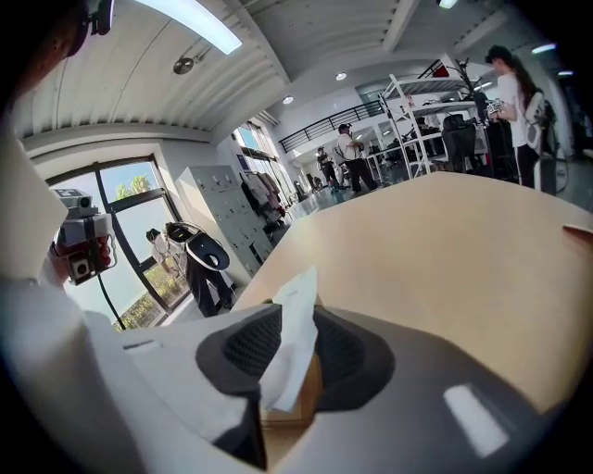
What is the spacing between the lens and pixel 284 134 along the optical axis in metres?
4.905

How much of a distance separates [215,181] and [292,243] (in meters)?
1.840

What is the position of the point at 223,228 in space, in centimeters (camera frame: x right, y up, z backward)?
(-97.6, 10.1, -172.8)

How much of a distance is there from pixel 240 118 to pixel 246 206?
1.732 m

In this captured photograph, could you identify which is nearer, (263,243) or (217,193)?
(217,193)

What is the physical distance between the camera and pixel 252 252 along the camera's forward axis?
2116 millimetres

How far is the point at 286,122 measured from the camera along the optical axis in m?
4.677

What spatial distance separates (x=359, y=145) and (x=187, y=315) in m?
3.812

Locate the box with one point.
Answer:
(310, 390)

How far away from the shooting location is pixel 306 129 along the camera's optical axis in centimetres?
465.2

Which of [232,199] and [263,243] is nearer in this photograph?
[232,199]

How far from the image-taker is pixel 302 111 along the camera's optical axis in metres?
4.371

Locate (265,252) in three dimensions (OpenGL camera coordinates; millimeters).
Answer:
(-556, -287, -2386)

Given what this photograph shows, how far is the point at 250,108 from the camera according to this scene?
6.314 ft

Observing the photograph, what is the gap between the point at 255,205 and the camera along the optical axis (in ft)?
9.747

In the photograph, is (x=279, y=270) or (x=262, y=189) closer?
(x=279, y=270)

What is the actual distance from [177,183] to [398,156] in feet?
20.476

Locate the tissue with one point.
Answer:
(294, 339)

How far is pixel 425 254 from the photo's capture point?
0.220 meters
